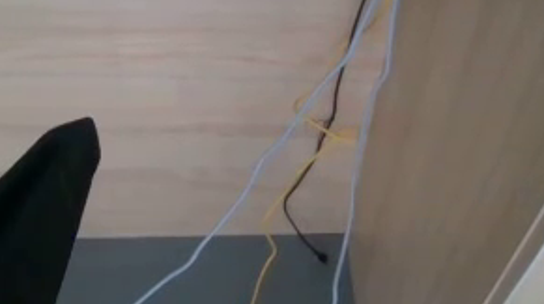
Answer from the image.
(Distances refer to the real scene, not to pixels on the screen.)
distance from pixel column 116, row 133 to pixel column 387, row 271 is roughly five hundred one millimetres
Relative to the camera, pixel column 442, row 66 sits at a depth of seven hundred one millimetres.
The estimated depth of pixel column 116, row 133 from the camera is one thousand seventy-four millimetres.
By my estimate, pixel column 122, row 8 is eight hundred ninety-four millimetres from the camera.
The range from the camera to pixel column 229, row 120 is one thousand fifty-three millimetres.
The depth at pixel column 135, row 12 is eight hundred ninety-seven millimetres.
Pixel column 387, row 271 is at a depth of nine hundred forty-six millimetres.
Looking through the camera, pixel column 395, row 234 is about eight hundred ninety-three millimetres away.
